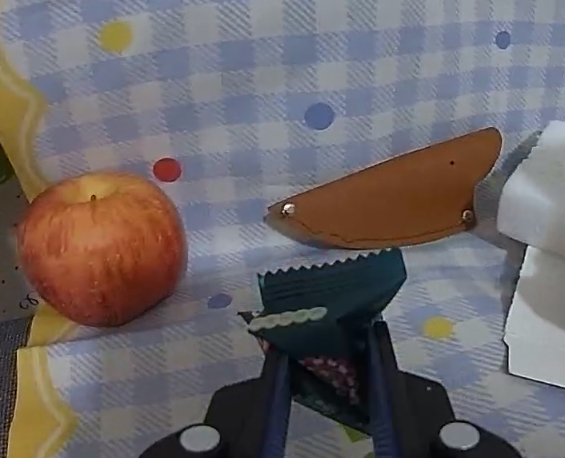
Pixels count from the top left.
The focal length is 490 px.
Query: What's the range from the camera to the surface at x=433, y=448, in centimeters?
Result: 7.1
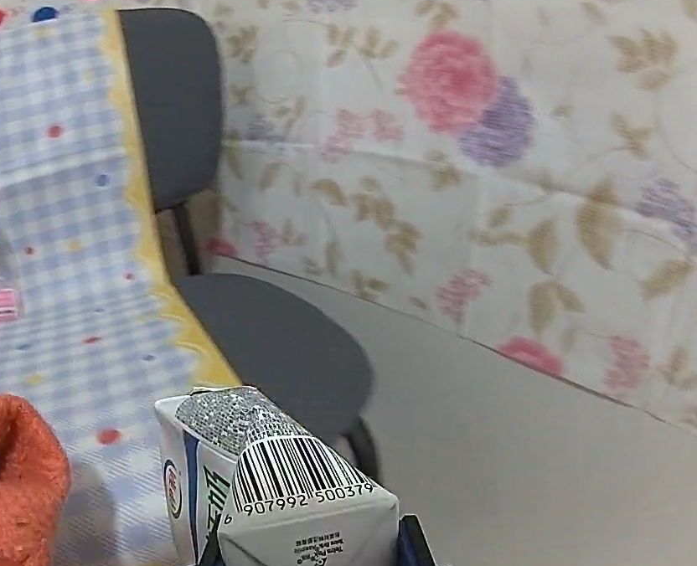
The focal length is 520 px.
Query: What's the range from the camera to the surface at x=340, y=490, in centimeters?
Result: 10.4
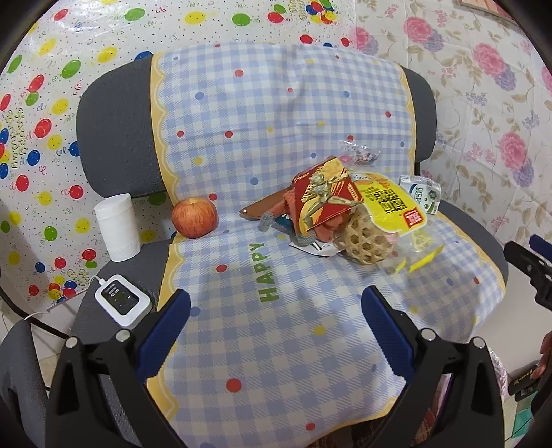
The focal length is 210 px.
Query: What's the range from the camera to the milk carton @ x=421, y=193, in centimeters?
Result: 39.4
